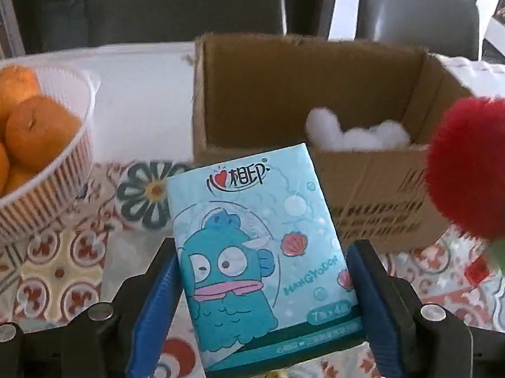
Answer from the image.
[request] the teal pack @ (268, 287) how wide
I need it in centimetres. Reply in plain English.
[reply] Width-wise, the teal pack @ (268, 287) comes in at 4.9 cm.
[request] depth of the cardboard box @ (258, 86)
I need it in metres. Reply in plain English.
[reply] The estimated depth of the cardboard box @ (258, 86) from the camera is 0.327 m.
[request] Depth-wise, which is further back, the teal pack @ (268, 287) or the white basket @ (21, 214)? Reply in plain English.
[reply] Between the teal pack @ (268, 287) and the white basket @ (21, 214), the greater distance from the camera belongs to the white basket.
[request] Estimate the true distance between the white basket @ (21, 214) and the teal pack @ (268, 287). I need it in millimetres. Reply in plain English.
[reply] The real-world distance between the white basket @ (21, 214) and the teal pack @ (268, 287) is approximately 286 mm.
